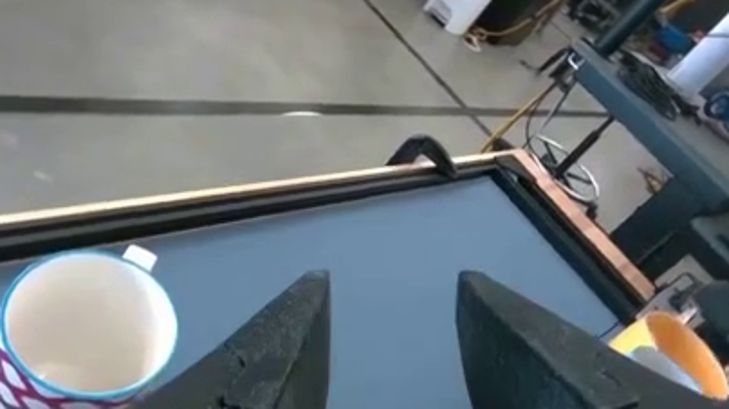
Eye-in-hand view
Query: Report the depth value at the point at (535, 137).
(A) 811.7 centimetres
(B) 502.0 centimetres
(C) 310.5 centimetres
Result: (C) 310.5 centimetres
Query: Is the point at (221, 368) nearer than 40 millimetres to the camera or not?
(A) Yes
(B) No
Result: (B) No
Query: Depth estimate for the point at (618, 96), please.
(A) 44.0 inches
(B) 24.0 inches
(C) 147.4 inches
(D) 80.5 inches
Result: (A) 44.0 inches
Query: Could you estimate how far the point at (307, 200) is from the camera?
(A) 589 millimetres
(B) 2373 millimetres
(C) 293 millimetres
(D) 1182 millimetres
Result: (A) 589 millimetres
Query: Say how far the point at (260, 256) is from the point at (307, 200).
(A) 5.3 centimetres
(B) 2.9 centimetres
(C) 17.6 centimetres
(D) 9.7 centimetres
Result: (D) 9.7 centimetres
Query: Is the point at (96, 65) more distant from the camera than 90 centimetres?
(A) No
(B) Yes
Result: (B) Yes
